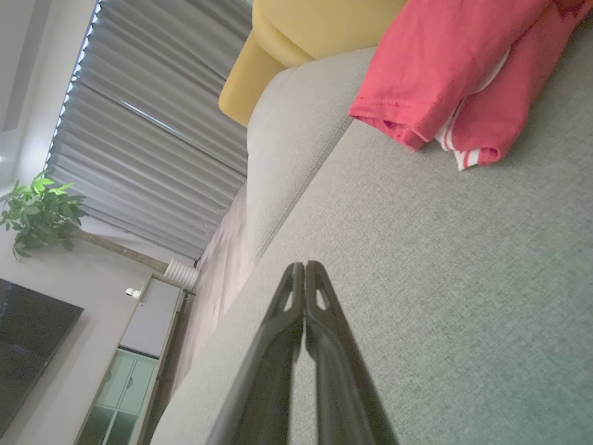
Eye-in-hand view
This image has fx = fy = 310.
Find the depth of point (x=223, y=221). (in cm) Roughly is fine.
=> Approximately 397 cm.
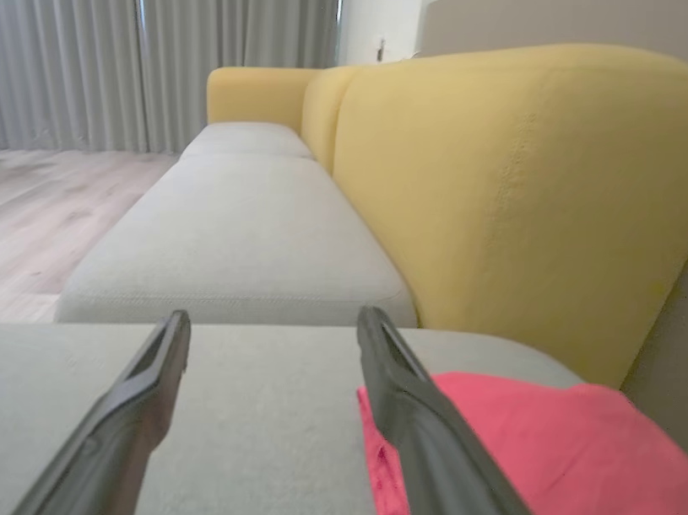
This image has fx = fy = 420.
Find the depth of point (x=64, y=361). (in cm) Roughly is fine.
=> Approximately 34 cm.
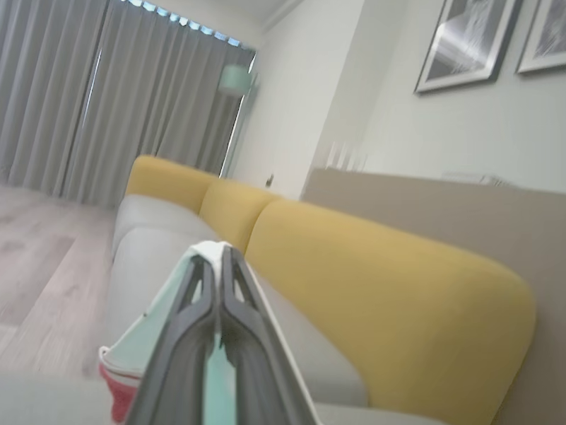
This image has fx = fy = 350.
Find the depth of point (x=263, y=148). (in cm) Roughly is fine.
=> Approximately 290 cm.
